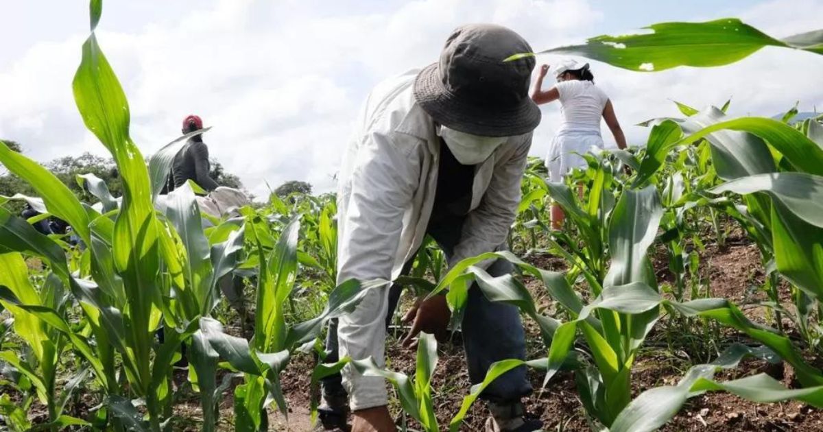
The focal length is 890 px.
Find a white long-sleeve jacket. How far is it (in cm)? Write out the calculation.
Location: (404, 211)
Edges: (352, 406), (416, 70)
Size in the image = √((416 − 352)² + (406 − 70)²) = 342 px
Actual size ≈ 86.4 cm
Distance = focal length × actual size / size in the image = 890 × 86.4 / 342 = 224.8 cm
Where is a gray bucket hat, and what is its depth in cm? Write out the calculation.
Location: (480, 83)
Edges: (428, 65), (539, 110)
Size in the image = √((539 − 428)² + (110 − 65)²) = 120 px
Actual size ≈ 28.2 cm
Distance = focal length × actual size / size in the image = 890 × 28.2 / 120 = 209.2 cm
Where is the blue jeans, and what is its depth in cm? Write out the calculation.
Location: (477, 337)
Edges: (326, 358), (522, 328)
Size in the image = √((522 − 326)² + (358 − 328)²) = 198 px
Actual size ≈ 56.4 cm
Distance = focal length × actual size / size in the image = 890 × 56.4 / 198 = 253.5 cm
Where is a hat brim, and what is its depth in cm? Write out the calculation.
Location: (472, 111)
Edges: (414, 91), (532, 129)
Size in the image = √((532 − 414)² + (129 − 91)²) = 124 px
Actual size ≈ 29.7 cm
Distance = focal length × actual size / size in the image = 890 × 29.7 / 124 = 213.2 cm
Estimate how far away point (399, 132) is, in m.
2.232
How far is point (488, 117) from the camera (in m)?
2.103
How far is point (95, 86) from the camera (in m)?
1.756
